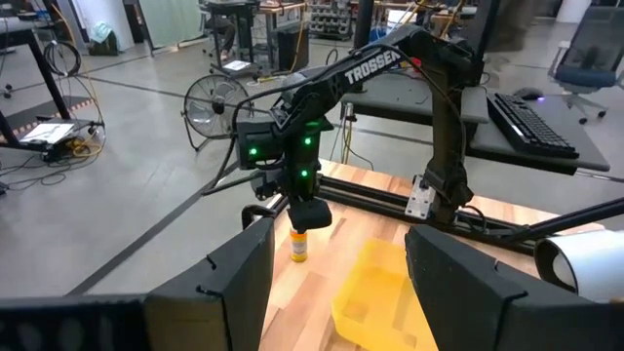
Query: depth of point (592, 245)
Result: 48.1cm
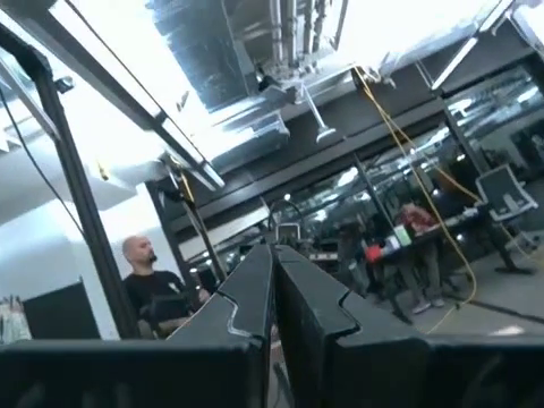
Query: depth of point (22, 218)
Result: 332.7cm
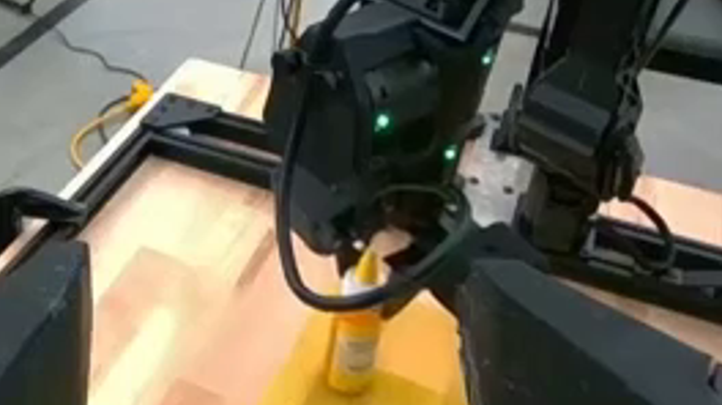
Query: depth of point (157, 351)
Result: 63.6cm
